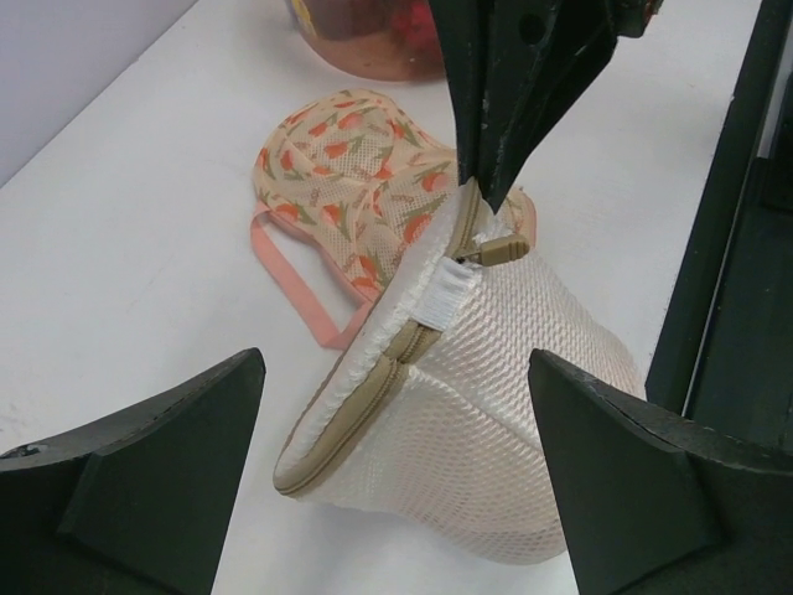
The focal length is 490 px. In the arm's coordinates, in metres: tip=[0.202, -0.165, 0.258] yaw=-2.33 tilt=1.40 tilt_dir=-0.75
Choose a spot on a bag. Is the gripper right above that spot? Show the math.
Bag: pixel (416, 430)
Where the gripper would land: (401, 393)
Gap right in the image: about 0.003 m
Gap up in the image: about -0.005 m
Image right, in the arm's axes = (cos(yaw), sin(yaw)) = (cos(-2.33), sin(-2.33)) = (-0.688, -0.725)
Image up, in the arm's axes = (-sin(yaw), cos(yaw)) = (0.725, -0.688)
Move = gap right * image right + gap up * image up = 0.003 * (-0.688, -0.725) + (-0.005) * (0.725, -0.688) = (-0.006, 0.001) m
New position = tip + move = (0.202, -0.165) + (-0.006, 0.001) = (0.196, -0.164) m
Distance to move = sqrt((-0.006)^2 + 0.001^2) = 0.006 m
Lined up (within 0.02 m)? 0.006 < 0.02, so yes
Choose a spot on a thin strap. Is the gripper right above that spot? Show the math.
Thin strap: pixel (290, 282)
Where the gripper would land: (401, 393)
Gap right in the image: about -0.120 m
Gap up in the image: about 0.186 m
Image right, in the arm's axes = (cos(yaw), sin(yaw)) = (cos(-2.33), sin(-2.33)) = (-0.688, -0.725)
Image up, in the arm's axes = (-sin(yaw), cos(yaw)) = (0.725, -0.688)
Move = gap right * image right + gap up * image up = -0.120 * (-0.688, -0.725) + 0.186 * (0.725, -0.688) = (0.217, -0.041) m
New position = tip + move = (0.202, -0.165) + (0.217, -0.041) = (0.419, -0.206) m
Distance to move = sqrt(0.217^2 + (-0.041)^2) = 0.221 m
Lined up (within 0.02 m)? 0.221 >= 0.02, so no
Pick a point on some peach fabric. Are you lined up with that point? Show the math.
Peach fabric: pixel (351, 179)
Where the gripper would land: (401, 393)
Gap right in the image: about -0.060 m
Gap up in the image: about 0.271 m
Image right, in the arm's axes = (cos(yaw), sin(yaw)) = (cos(-2.33), sin(-2.33)) = (-0.688, -0.725)
Image up, in the arm's axes = (-sin(yaw), cos(yaw)) = (0.725, -0.688)
Move = gap right * image right + gap up * image up = -0.060 * (-0.688, -0.725) + 0.271 * (0.725, -0.688) = (0.238, -0.143) m
New position = tip + move = (0.202, -0.165) + (0.238, -0.143) = (0.440, -0.308) m
Distance to move = sqrt(0.238^2 + (-0.143)^2) = 0.278 m
Lined up (within 0.02 m)? 0.278 >= 0.02, so no
